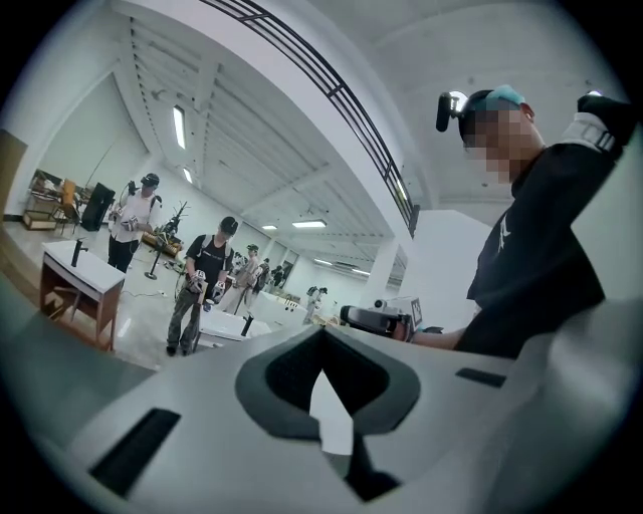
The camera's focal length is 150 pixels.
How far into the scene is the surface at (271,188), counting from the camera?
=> 119.6 inches.
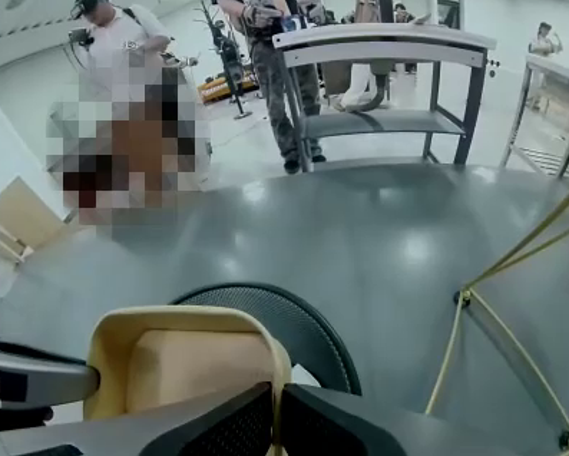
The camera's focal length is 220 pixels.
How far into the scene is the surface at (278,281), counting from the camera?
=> 20.3 inches.
